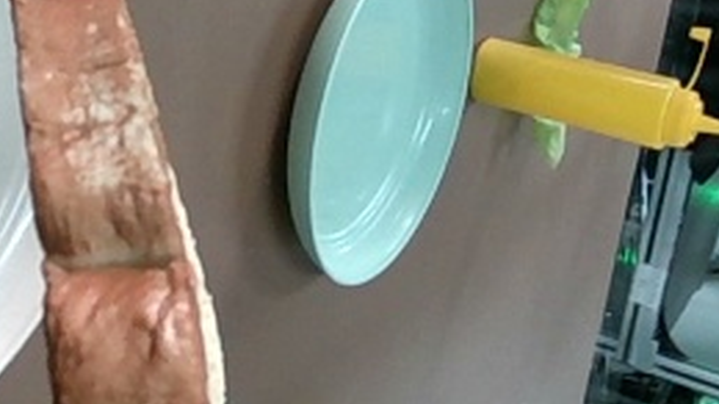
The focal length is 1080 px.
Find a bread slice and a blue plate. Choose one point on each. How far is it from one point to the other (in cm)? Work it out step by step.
Bread slice: pixel (134, 358), depth ≈ 11.7 cm
Blue plate: pixel (385, 73), depth ≈ 61.4 cm
Offset in the image plane ≈ 10.1 cm
Depth offset = 61.4 - 11.7 = 49.7 cm
Distance = sqrt(offset in the image plane^2 + depth offset^2) = sqrt(10.1^2 + 49.7^2) = 50.7 cm
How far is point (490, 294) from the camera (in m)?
0.945
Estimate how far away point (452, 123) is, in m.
0.665
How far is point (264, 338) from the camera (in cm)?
57.3
